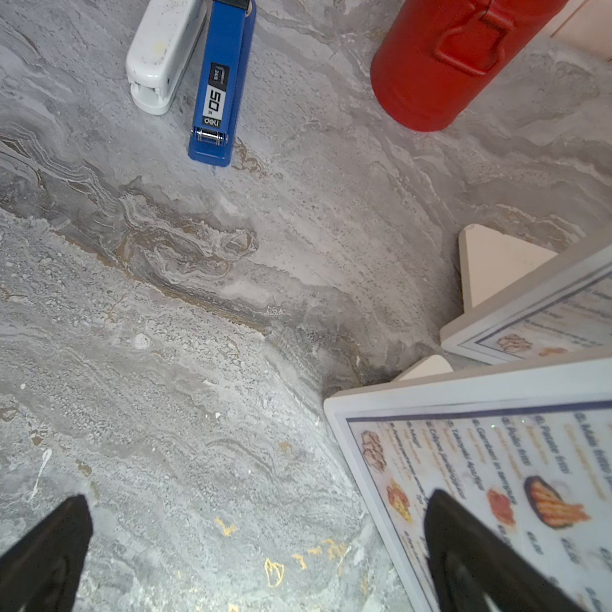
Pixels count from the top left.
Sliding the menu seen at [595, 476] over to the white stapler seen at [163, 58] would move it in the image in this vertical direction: up.
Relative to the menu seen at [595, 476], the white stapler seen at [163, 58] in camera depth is farther.
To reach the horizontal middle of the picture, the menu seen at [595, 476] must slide left.
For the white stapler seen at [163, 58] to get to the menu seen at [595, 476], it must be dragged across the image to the right.
